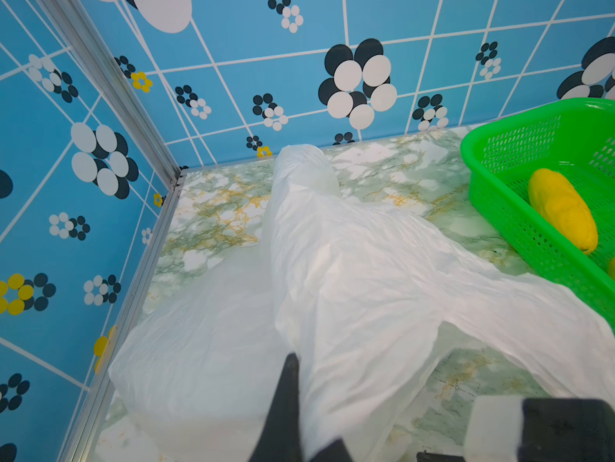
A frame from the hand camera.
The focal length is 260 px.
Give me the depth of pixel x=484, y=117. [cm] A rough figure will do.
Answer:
I'd estimate 59 cm.
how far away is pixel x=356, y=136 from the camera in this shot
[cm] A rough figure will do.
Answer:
Looks like 61 cm.
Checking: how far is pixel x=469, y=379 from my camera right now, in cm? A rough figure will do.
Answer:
Roughly 32 cm.
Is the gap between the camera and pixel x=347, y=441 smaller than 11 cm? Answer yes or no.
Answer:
yes
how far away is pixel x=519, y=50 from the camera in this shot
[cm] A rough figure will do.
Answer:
Pixel x=519, y=50 sits about 50 cm away.
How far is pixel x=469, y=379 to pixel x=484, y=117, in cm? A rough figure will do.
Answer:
I get 53 cm.
